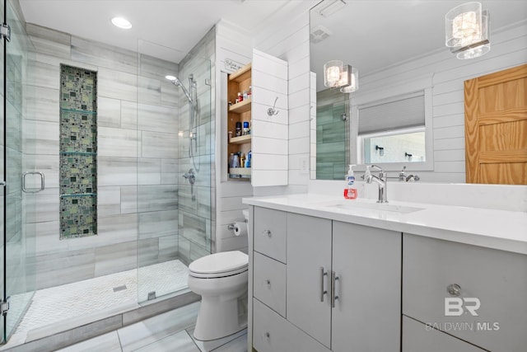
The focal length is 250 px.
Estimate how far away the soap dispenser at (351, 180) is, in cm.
154.5
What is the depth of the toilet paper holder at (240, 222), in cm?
225.8
